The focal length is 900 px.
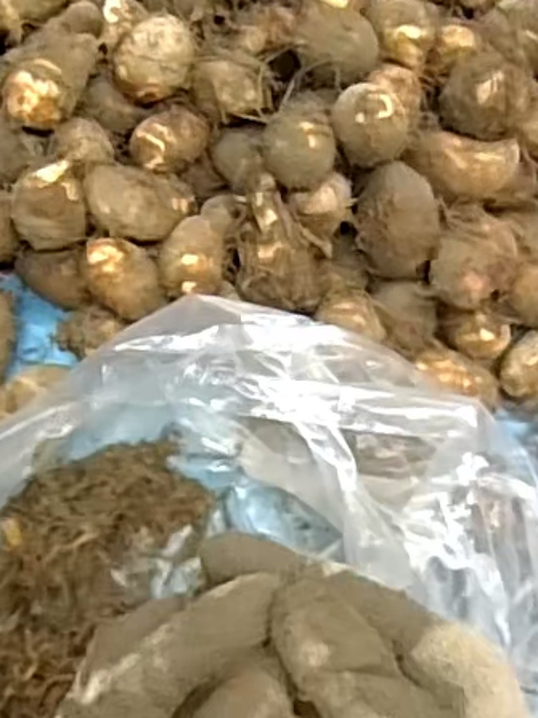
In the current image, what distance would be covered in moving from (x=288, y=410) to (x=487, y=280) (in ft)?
0.495

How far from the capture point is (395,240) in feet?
1.494

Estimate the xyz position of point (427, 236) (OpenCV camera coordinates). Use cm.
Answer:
(8.0, -6.3, 45.6)

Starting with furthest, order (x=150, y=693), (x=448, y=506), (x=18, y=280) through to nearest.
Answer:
(x=18, y=280), (x=448, y=506), (x=150, y=693)

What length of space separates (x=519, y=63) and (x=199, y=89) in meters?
0.159

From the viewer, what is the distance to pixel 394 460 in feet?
1.454

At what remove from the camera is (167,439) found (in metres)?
0.481

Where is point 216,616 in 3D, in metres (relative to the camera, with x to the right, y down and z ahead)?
(-0.017, 0.080, 0.290)

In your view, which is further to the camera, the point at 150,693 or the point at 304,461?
the point at 304,461

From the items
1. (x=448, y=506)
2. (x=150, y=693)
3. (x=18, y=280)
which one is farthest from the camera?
(x=18, y=280)

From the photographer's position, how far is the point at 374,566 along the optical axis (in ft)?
1.392

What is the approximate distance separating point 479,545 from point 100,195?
0.250 m

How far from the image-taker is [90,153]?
0.447 metres

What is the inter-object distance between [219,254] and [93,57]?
12.2 cm

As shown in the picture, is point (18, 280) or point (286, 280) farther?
point (18, 280)

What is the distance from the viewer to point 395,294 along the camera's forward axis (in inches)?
18.74

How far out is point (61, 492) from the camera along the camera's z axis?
0.457 m

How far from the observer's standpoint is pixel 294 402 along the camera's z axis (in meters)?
0.352

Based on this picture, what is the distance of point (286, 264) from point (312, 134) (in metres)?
0.064

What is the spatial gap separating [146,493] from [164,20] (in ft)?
0.802

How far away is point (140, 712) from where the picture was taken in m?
0.281

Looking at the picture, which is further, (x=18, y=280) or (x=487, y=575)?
(x=18, y=280)

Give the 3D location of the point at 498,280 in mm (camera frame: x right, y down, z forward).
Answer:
(114, -40, 451)
